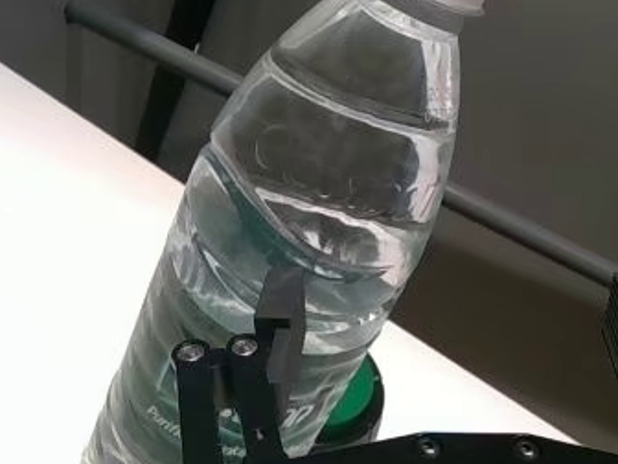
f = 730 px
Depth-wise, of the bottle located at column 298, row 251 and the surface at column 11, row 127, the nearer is the bottle located at column 298, row 251.
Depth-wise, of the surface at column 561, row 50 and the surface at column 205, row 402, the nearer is the surface at column 205, row 402.
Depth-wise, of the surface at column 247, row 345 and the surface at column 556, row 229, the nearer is the surface at column 247, row 345.
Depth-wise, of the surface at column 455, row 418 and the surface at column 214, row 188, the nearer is the surface at column 214, row 188.
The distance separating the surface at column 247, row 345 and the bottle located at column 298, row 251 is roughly 0.024 meters.
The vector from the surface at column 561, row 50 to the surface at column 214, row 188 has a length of 0.641 meters.
